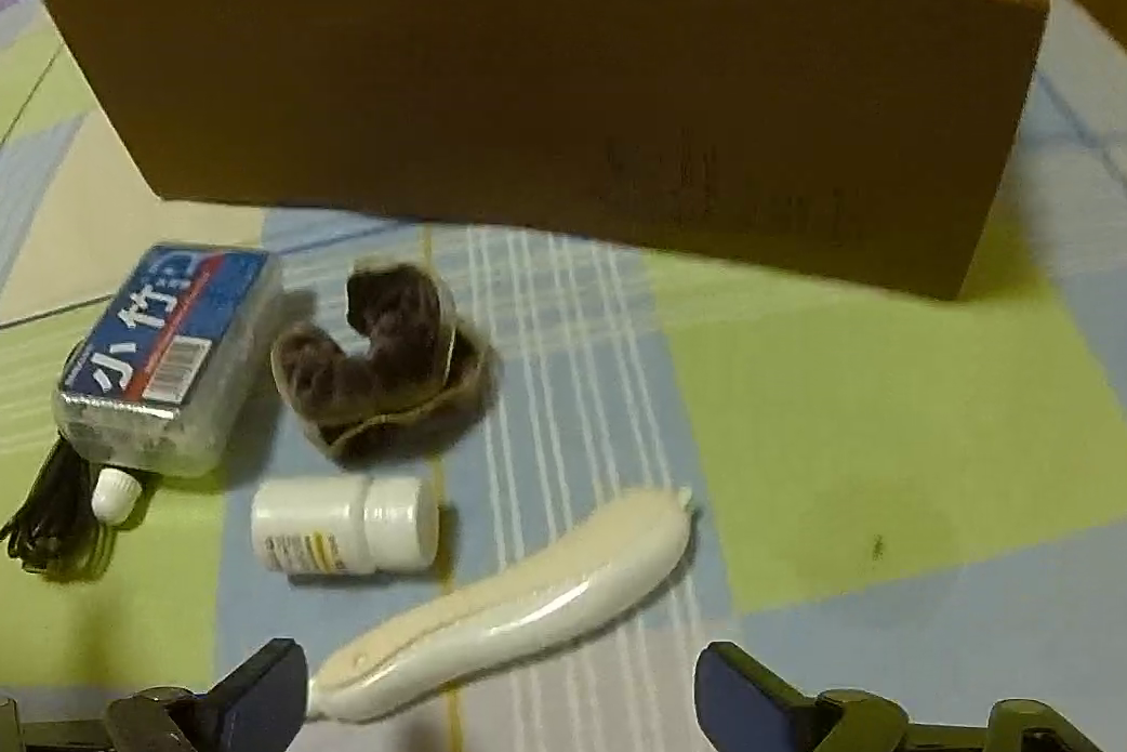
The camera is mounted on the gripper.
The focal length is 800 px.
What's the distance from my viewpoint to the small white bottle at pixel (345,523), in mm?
200 mm.
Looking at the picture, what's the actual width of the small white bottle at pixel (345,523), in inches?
1.1 in.
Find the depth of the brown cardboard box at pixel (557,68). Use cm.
21.0 cm.
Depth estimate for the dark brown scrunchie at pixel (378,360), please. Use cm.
21.4 cm.
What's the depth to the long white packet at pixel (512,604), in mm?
193 mm.
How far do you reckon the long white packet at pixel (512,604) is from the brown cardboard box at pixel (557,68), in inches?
5.9 in.
